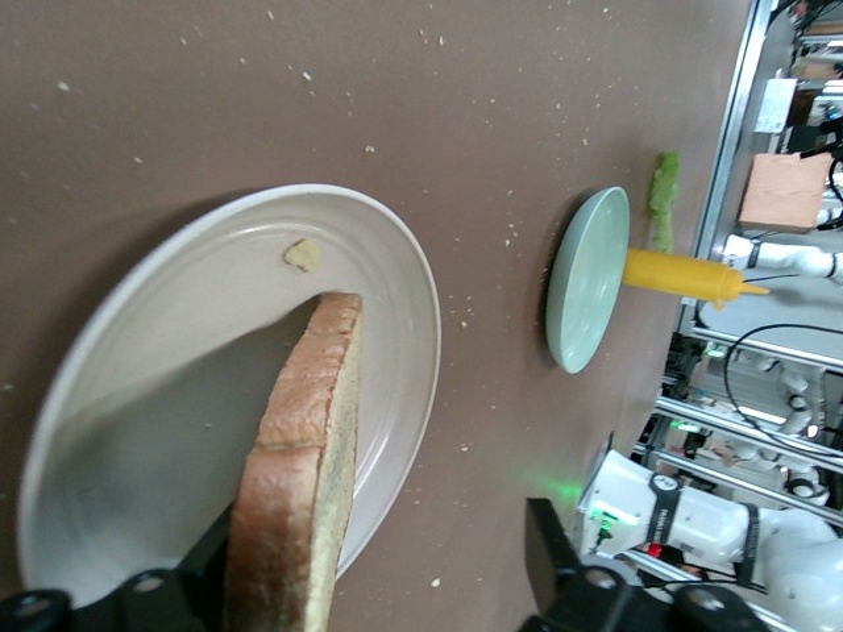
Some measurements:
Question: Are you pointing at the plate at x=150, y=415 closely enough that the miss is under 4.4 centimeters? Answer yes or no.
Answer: no

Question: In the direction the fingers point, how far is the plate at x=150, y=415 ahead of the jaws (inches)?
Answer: approximately 0.5 inches

